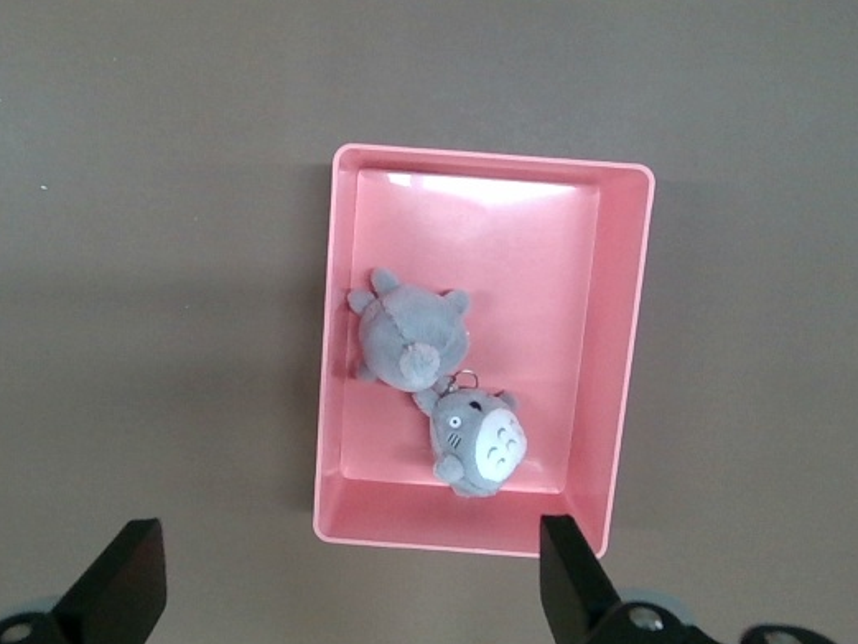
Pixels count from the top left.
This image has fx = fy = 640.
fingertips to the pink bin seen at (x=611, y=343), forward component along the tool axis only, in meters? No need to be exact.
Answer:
Approximately 0.36 meters.
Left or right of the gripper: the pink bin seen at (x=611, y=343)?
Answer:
Right.
